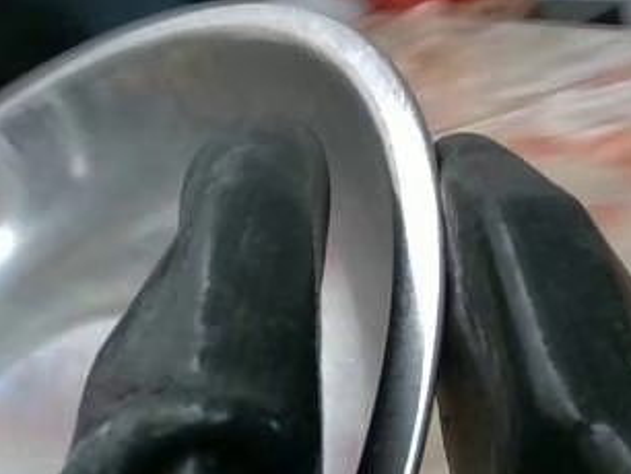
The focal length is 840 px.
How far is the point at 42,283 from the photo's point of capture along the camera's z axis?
19.8 centimetres

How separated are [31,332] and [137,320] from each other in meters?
0.139

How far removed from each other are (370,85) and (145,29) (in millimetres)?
80

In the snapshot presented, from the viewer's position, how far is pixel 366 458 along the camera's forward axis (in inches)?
2.80

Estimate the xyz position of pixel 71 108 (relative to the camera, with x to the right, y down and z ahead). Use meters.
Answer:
(-0.054, -0.029, 0.191)

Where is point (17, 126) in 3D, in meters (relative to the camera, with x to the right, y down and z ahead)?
(-0.068, -0.025, 0.196)

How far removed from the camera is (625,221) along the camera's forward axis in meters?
0.338

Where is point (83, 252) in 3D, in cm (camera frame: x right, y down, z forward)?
(-5.3, 0.4, 19.5)

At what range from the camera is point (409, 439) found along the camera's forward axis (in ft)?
0.227

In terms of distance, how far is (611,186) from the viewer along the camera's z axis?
36.9cm

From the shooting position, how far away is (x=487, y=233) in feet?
0.235

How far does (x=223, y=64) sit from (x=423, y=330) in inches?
4.07

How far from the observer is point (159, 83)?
17.8 centimetres

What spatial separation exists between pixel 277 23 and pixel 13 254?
9.5 centimetres

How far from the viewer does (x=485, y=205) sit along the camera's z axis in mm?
74

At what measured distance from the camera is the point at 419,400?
70 millimetres
